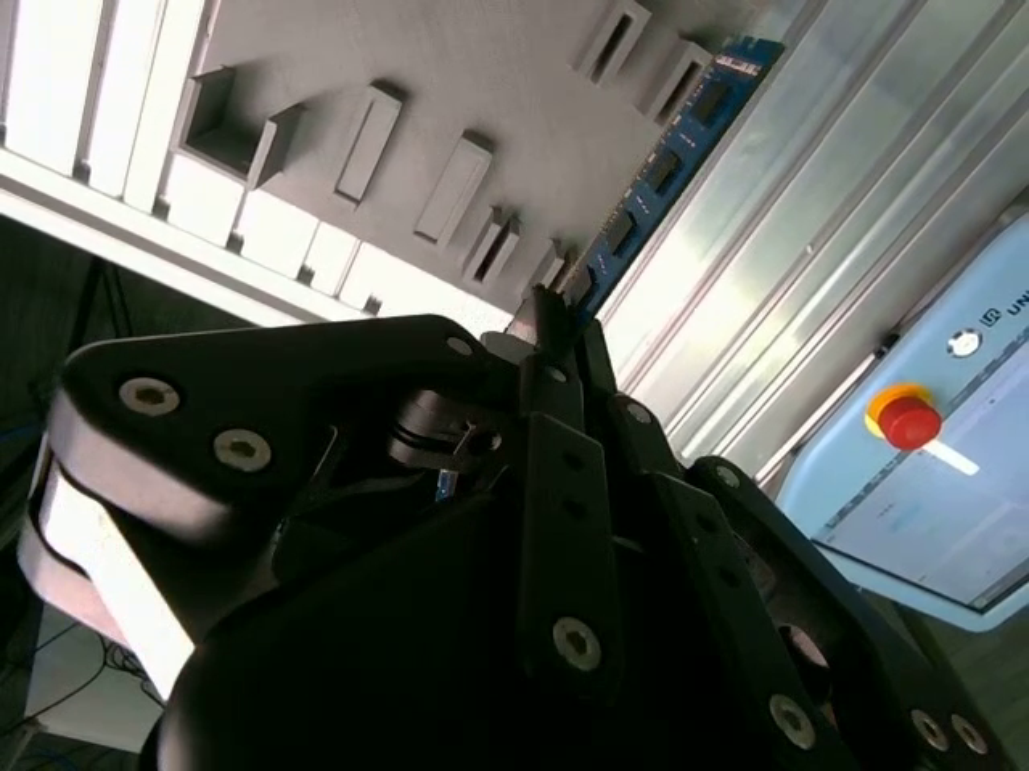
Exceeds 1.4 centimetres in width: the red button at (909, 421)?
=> Yes.
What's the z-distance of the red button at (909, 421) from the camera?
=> That's 34.2 centimetres.
